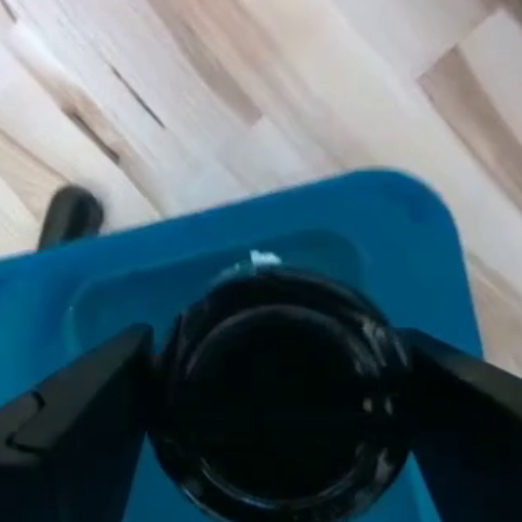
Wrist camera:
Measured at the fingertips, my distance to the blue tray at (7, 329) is 8 cm.
